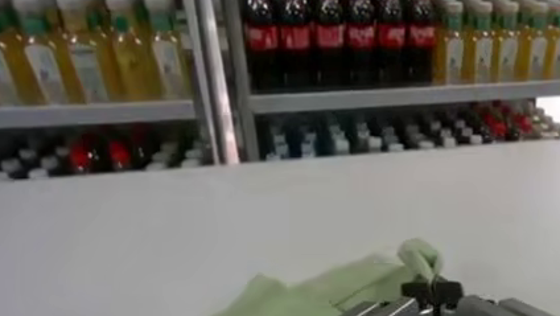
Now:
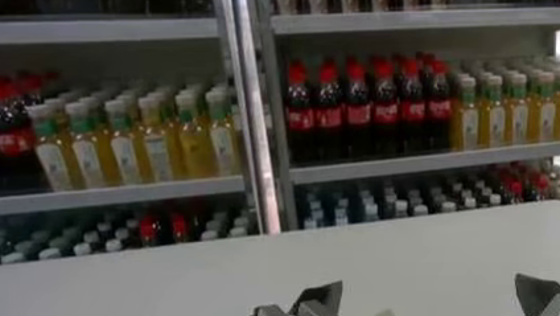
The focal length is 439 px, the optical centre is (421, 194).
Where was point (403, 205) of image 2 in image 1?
[377, 142]
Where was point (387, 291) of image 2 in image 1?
[368, 238]
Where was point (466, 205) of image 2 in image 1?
[446, 145]
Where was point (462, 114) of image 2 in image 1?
[447, 43]
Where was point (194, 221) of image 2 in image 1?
[138, 152]
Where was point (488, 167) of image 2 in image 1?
[468, 105]
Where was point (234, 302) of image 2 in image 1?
[172, 247]
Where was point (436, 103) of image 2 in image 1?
[418, 29]
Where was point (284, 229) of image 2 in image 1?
[244, 160]
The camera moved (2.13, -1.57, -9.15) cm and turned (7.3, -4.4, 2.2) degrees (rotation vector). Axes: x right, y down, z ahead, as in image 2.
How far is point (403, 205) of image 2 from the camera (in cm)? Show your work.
In image 1: (377, 142)
Lens distortion: small
Corrected for the turn = (377, 142) rotated by (-7.3, 4.4, -2.2) degrees = (410, 199)
Shift in x = 410 − 403 = 7 px, too small to triangulate
Depth ≈ 117.6 cm
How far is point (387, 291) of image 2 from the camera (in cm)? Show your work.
In image 1: (368, 238)
Lens distortion: small
Corrected for the turn = (368, 238) rotated by (-7.3, 4.4, -2.2) degrees = (404, 296)
Shift in x = 404 − 387 = 17 px
Pixels from centre = 404 − 421 = -17 px
Depth = (focal length × move right − pixels from centre × move ahead) / shift = (439 × 2.13 − (-17) × (-9.15)) / 17 = (935.07 − 155.55) / 17 = 779.52 / 17 = 45.9 cm
